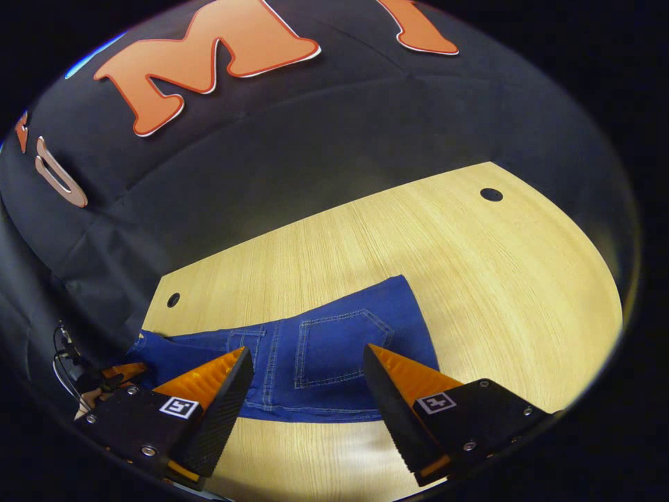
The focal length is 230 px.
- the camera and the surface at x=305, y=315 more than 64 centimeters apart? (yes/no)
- no
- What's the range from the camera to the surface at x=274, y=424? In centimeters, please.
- 21.5 centimeters
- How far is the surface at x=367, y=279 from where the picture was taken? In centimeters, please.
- 37.0 centimeters
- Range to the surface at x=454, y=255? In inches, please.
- 13.4 inches
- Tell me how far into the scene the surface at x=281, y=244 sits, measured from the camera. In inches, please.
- 20.4 inches
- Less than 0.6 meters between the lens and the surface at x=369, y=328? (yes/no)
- yes
